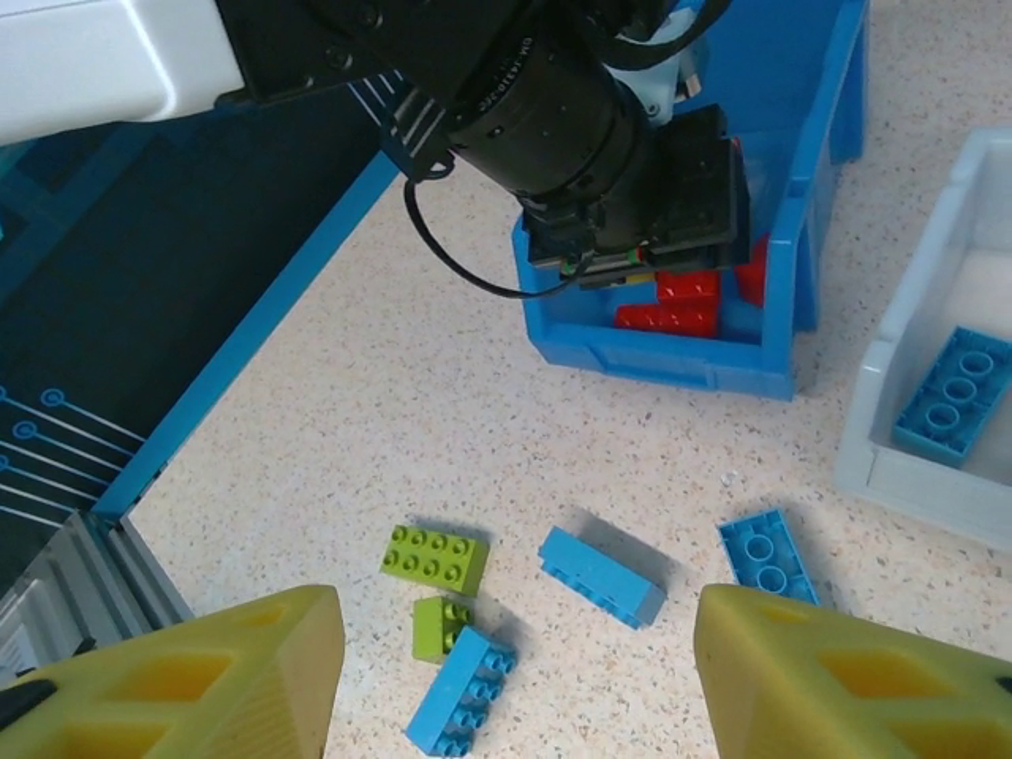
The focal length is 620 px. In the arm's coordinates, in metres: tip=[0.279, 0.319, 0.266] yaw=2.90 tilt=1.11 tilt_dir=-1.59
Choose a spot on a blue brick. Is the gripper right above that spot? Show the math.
Blue brick: pixel (952, 396)
Spot straight below the gripper: (750, 742)
Error right in the picture ≈ 0.130 m
Error up in the picture ≈ 0.141 m
Picture right, in the arm's axes = (cos(yaw), sin(yaw)) = (cos(2.90), sin(2.90)) = (-0.971, 0.239)
Picture up, in the arm's axes = (-sin(yaw), cos(yaw)) = (-0.239, -0.971)
Move = error right × picture right + error up × picture up = 0.130 × (-0.971, 0.239) + 0.141 × (-0.239, -0.971) = (-0.160, -0.106) m
Target = tip + move = (0.279, 0.319) + (-0.160, -0.106) = (0.119, 0.213) m
Distance to move = √((-0.160)² + (-0.106)²) = 0.192 m
Lined up (within 0.02 m)? 0.192 ≥ 0.02, so no
